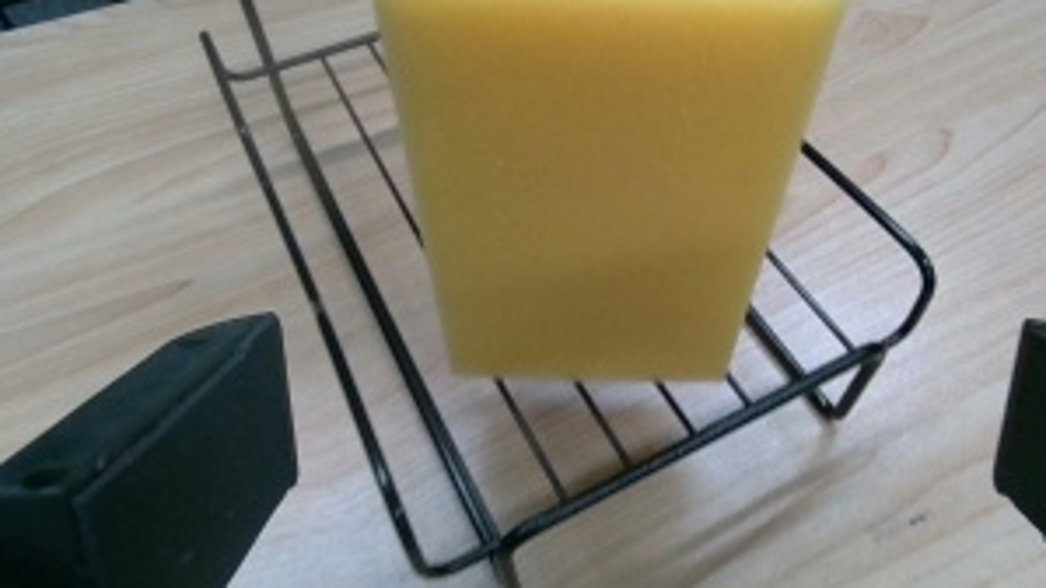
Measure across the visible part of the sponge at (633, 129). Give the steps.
Actual span: about 6.6 cm
Endpoints: (404, 129), (802, 129)
Apparent span = 802 - 404 = 398 px
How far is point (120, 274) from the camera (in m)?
0.255
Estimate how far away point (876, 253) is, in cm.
26.5
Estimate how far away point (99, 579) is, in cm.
6.0
